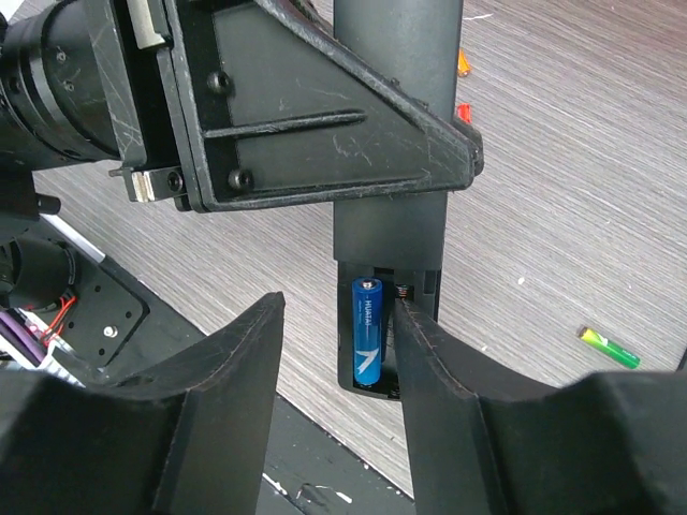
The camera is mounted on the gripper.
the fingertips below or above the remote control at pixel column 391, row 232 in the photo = below
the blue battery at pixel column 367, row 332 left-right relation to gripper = right
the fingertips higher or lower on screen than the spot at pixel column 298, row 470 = higher
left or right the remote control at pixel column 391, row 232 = right
